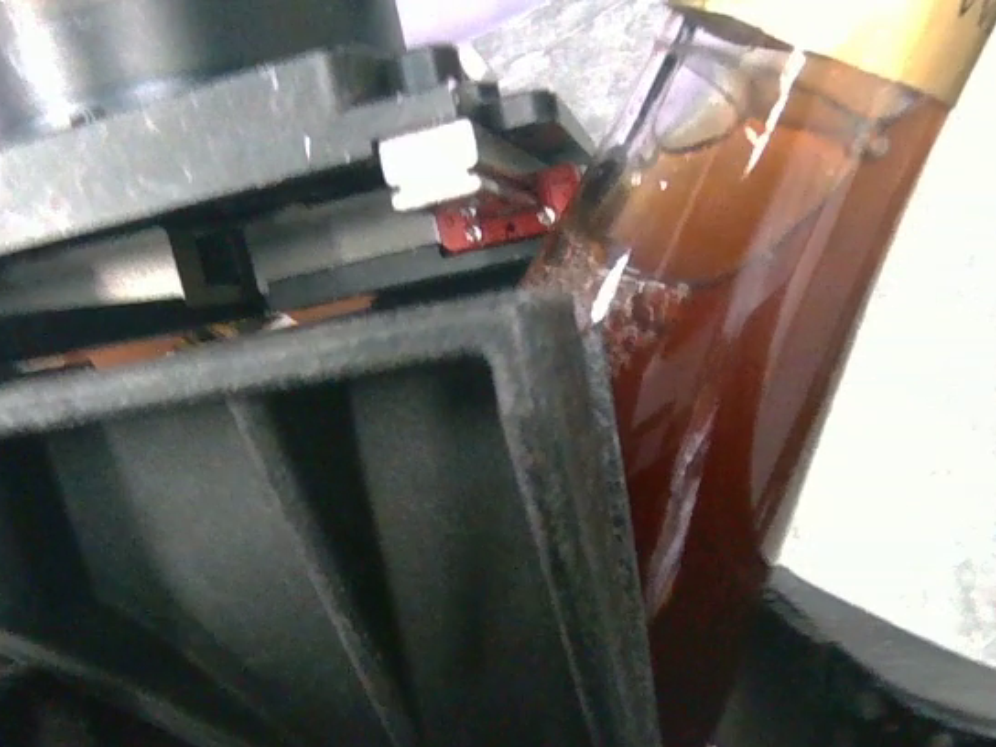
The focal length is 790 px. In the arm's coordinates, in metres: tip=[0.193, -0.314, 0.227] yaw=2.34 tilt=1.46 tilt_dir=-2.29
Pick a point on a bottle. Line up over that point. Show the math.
Bottle: pixel (718, 242)
Spot straight below the gripper: (476, 536)
Error right in the image ~ 0.068 m
Error up in the image ~ -0.002 m
Image right, in the arm's axes = (cos(yaw), sin(yaw)) = (cos(2.34), sin(2.34)) = (-0.696, 0.718)
Image up, in the arm's axes = (-sin(yaw), cos(yaw)) = (-0.718, -0.696)
Move = error right * image right + error up * image up = 0.068 * (-0.696, 0.718) + (-0.002) * (-0.718, -0.696) = (-0.046, 0.050) m
Goal = tip + move = (0.193, -0.314) + (-0.046, 0.050) = (0.147, -0.264) m
Length of the move = sqrt((-0.046)**2 + 0.050**2) = 0.068 m
Lined up before moving (within 0.02 m)? 0.068 >= 0.02, so no
